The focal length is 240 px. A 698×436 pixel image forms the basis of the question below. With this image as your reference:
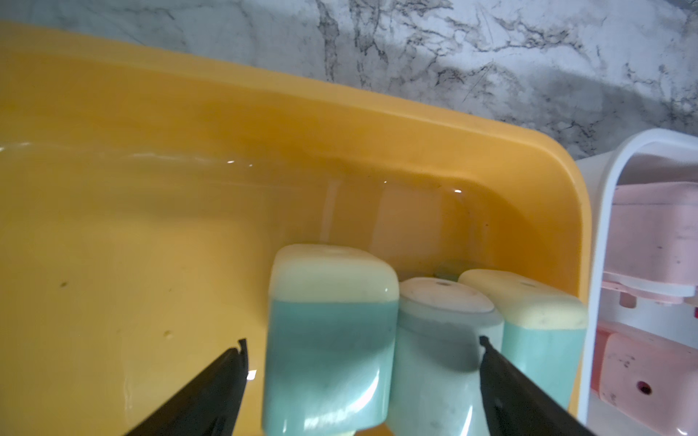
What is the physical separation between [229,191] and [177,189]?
1.13 inches

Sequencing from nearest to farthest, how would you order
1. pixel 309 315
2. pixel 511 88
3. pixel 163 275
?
pixel 309 315, pixel 163 275, pixel 511 88

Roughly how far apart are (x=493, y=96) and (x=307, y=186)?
0.174 meters

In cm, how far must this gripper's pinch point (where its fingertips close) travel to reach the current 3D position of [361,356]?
0.2

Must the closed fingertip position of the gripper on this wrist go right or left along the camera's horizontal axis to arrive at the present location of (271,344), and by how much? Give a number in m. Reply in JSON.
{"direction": "left", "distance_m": 0.032}

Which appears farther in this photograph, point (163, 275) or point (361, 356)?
point (163, 275)

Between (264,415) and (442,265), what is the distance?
0.150m

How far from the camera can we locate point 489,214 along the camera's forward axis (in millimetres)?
196

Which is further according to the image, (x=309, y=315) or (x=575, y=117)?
(x=575, y=117)

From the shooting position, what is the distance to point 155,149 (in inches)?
5.47

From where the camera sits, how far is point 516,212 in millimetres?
176

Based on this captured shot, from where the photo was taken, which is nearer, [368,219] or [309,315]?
[309,315]

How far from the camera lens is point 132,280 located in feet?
0.464

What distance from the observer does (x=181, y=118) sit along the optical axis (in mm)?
118

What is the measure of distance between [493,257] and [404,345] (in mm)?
129

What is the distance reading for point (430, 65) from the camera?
19.1 centimetres

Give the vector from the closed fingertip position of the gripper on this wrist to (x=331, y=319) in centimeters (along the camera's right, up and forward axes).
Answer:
(-1.0, 1.6, -0.3)

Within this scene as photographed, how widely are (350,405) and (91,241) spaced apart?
0.161 meters

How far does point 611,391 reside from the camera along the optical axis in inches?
7.68

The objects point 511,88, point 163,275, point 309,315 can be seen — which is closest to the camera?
point 309,315

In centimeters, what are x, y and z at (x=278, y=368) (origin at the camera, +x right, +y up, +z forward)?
(-2.9, -5.2, 9.2)

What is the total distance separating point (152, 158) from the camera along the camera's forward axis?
14.1 centimetres

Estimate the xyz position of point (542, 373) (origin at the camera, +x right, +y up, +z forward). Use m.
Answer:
(0.094, -0.071, 0.123)

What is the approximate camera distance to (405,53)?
18.5 centimetres

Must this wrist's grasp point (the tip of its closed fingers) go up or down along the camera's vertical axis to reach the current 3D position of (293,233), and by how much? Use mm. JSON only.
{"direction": "up", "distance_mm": 43}

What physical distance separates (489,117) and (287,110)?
0.577 ft

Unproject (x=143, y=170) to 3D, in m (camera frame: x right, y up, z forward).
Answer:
(-0.123, 0.028, 0.140)
